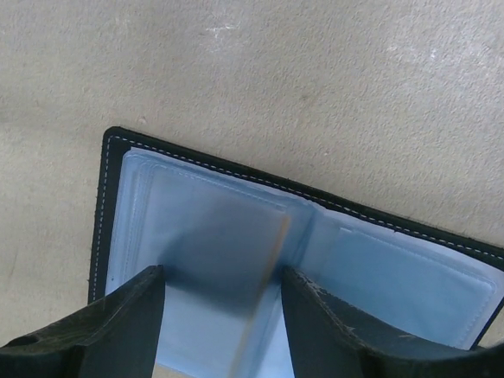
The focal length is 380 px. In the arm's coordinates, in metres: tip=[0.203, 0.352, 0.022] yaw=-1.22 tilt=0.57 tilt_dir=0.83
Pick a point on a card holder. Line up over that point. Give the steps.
Card holder: at (398, 277)
Spot straight below the gripper: (221, 279)
Gap right in the picture ≈ 0.064 m
Gap up in the picture ≈ 0.010 m
Picture right, in the arm's axes = (cos(yaw), sin(yaw)) = (cos(-1.22), sin(-1.22)) = (0.344, -0.939)
Picture up, in the arm's axes = (-sin(yaw), cos(yaw)) = (0.939, 0.344)
Move = gap right × picture right + gap up × picture up = 0.064 × (0.344, -0.939) + 0.010 × (0.939, 0.344) = (0.031, -0.057) m
New position = tip + move = (0.203, 0.352) + (0.031, -0.057) = (0.234, 0.295) m
Length of the move = √(0.031² + (-0.057)²) = 0.065 m
Lined up before moving (within 0.02 m)? 0.065 ≥ 0.02, so no
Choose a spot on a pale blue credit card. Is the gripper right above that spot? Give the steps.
Pale blue credit card: at (216, 251)
Spot straight below the gripper: (221, 279)
Gap right in the picture ≈ -0.001 m
Gap up in the picture ≈ 0.013 m
Picture right, in the arm's axes = (cos(yaw), sin(yaw)) = (cos(-1.22), sin(-1.22)) = (0.344, -0.939)
Picture up, in the arm's axes = (-sin(yaw), cos(yaw)) = (0.939, 0.344)
Move = gap right × picture right + gap up × picture up = -0.001 × (0.344, -0.939) + 0.013 × (0.939, 0.344) = (0.012, 0.005) m
New position = tip + move = (0.203, 0.352) + (0.012, 0.005) = (0.215, 0.357) m
Length of the move = √(0.012² + 0.005²) = 0.013 m
Lined up (within 0.02 m)? 0.013 < 0.02, so yes
